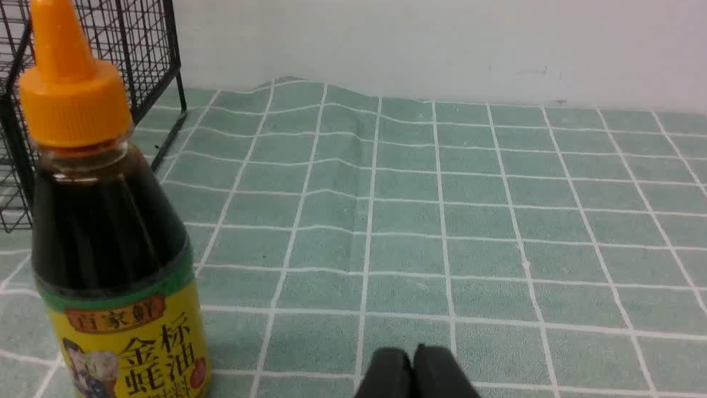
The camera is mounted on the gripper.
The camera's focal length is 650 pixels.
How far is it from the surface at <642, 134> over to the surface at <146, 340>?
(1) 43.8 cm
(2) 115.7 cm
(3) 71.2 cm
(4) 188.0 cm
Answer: 1
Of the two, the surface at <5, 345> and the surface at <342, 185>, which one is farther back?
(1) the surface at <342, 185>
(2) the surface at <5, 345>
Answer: 1
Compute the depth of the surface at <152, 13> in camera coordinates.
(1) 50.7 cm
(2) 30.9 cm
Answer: 1
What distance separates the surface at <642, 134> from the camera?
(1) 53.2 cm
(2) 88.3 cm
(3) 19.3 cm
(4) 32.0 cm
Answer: 1
